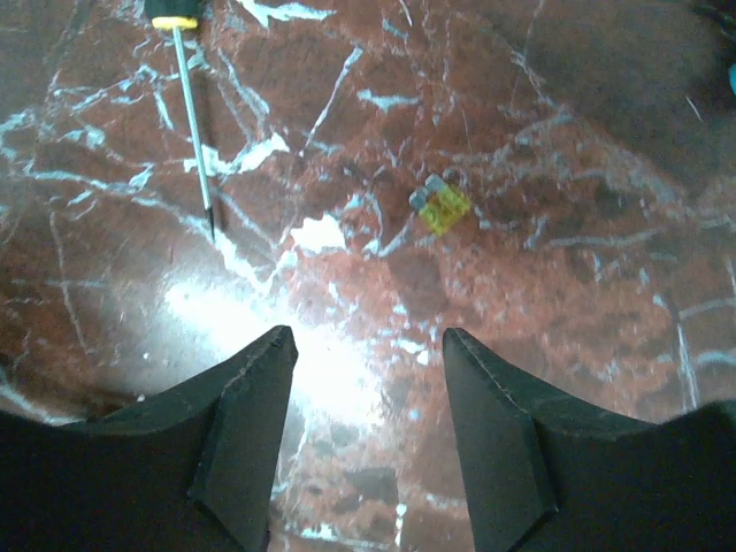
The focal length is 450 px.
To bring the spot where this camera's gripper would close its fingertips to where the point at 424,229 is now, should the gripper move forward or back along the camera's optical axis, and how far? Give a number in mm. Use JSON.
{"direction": "forward", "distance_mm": 30}

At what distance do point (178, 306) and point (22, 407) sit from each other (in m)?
0.107

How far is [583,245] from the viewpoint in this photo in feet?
0.581

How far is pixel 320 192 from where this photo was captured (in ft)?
0.581

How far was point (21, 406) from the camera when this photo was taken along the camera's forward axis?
0.224 metres

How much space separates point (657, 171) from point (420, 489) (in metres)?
0.175

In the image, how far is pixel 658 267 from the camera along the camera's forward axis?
0.178 meters

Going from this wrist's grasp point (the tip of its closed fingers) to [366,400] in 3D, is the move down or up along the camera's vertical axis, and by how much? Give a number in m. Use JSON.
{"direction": "down", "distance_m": 0.038}

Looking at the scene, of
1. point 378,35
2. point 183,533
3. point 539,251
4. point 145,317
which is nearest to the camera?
point 183,533

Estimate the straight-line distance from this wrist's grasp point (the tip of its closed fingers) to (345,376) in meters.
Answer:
0.062

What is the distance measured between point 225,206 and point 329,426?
111mm

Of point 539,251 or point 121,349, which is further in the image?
point 121,349

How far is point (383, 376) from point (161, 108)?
0.142m

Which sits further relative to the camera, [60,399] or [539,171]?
[60,399]

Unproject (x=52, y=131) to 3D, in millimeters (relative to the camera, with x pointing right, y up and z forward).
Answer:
(-126, 59, 176)

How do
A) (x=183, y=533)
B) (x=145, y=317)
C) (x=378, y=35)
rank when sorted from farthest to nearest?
(x=145, y=317) → (x=378, y=35) → (x=183, y=533)

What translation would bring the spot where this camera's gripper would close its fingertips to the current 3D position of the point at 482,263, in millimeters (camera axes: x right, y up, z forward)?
(51, 24, 34)

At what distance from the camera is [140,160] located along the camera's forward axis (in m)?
0.178

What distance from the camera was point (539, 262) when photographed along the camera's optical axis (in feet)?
0.593

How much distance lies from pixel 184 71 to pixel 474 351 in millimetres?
136

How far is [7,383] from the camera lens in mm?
219

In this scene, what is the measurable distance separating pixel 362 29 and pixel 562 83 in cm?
7.3

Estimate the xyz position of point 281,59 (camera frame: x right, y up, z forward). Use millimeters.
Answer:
(-32, 80, 162)

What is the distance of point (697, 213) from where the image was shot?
0.558ft

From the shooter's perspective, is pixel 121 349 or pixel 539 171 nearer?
pixel 539 171

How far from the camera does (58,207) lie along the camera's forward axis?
0.187 m

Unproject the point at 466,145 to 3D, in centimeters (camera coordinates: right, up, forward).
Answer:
(3.5, 5.0, 16.8)
